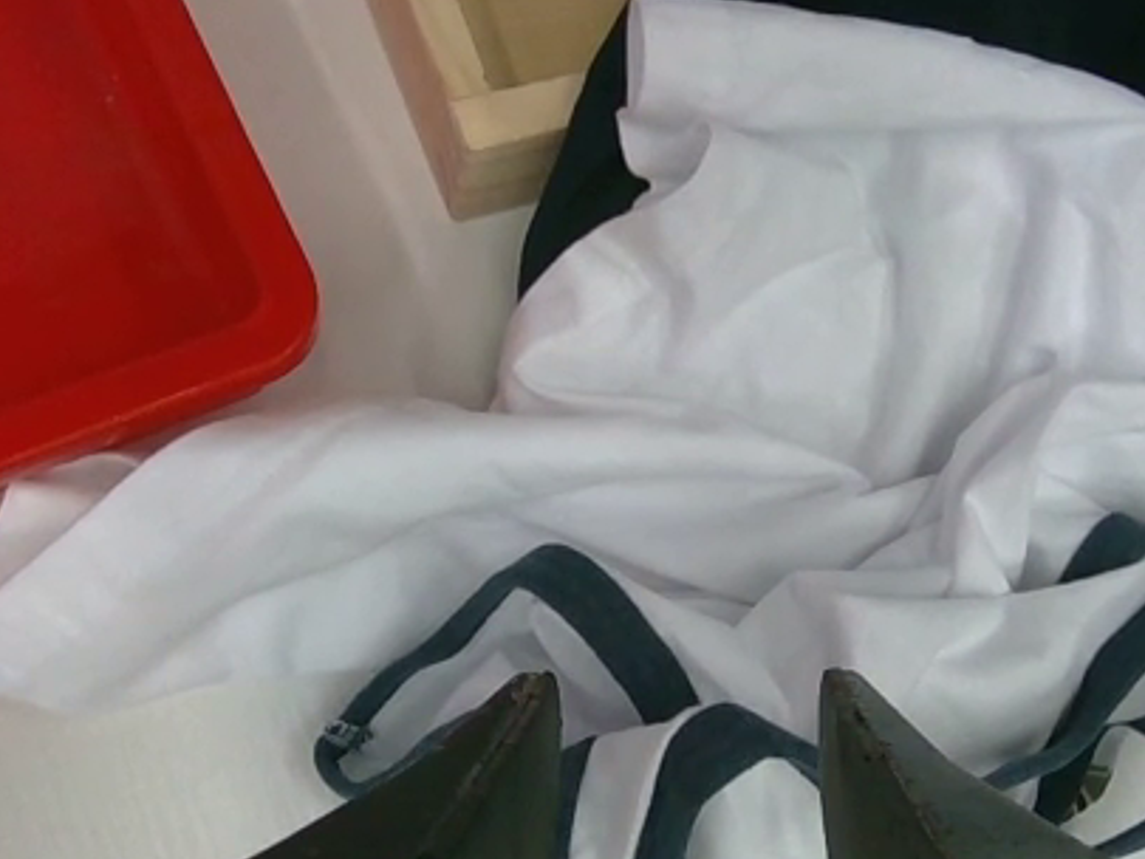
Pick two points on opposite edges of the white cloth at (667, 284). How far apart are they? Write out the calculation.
Physical size ≈ 15.2 cm
Endpoints: (645, 620), (686, 2)
Apparent size = √((686 − 645)² + (620 − 2)²) = 619 px
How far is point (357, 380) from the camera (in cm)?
35.1
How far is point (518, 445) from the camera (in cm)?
28.7
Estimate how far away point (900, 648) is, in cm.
28.2
